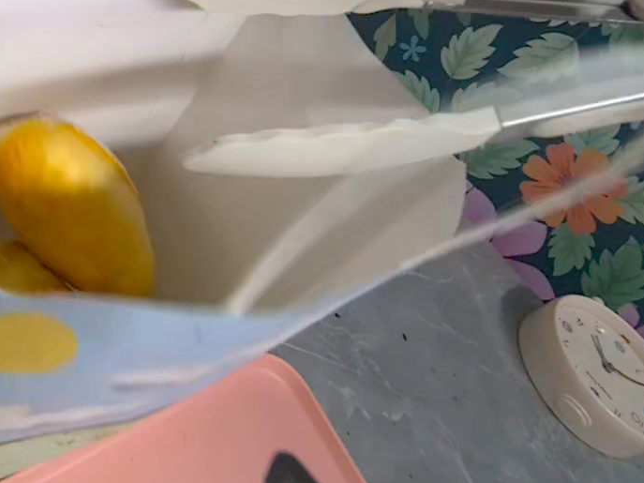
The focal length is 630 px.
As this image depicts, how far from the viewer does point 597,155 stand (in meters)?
0.772

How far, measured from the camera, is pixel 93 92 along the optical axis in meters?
0.291

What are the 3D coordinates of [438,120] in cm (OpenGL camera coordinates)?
(3.3, 3.6, -22.2)

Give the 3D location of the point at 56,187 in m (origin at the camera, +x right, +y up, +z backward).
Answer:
(-0.115, 0.020, -0.264)

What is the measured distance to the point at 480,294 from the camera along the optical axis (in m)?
0.719

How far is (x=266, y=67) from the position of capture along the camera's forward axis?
304 mm

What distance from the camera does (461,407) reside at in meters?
0.620

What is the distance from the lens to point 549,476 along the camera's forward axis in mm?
638

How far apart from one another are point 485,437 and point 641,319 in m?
0.268

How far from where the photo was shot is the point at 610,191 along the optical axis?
77.8cm

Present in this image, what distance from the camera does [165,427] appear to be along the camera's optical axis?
42.8 centimetres

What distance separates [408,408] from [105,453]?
265mm

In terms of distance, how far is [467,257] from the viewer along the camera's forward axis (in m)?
0.740

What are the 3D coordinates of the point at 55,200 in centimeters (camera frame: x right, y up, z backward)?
(-11.6, 1.4, -26.7)
